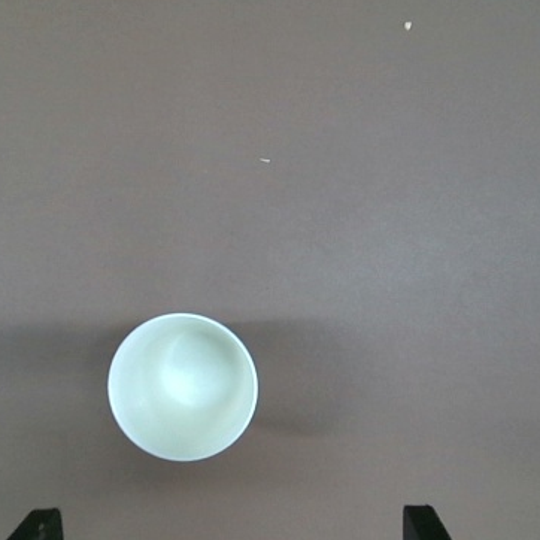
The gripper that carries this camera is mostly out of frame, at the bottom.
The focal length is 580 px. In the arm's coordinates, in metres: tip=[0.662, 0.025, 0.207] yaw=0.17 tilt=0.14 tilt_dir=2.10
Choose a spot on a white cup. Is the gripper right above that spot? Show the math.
White cup: pixel (182, 376)
Where the gripper would land: (267, 401)
Offset right in the picture: about -0.055 m
Offset up in the picture: about 0.018 m
Picture right, in the arm's axes = (cos(yaw), sin(yaw)) = (cos(0.17), sin(0.17)) = (0.986, 0.169)
Picture up, in the arm's axes = (-sin(yaw), cos(yaw)) = (-0.169, 0.986)
Move = offset right * picture right + offset up * picture up = -0.055 * (0.986, 0.169) + 0.018 * (-0.169, 0.986) = (-0.057, 0.008) m
Target = tip + move = (0.662, 0.025) + (-0.057, 0.008) = (0.605, 0.033) m
Distance to move = sqrt((-0.057)^2 + 0.008^2) = 0.058 m
Lined up (within 0.02 m)? 0.058 >= 0.02, so no
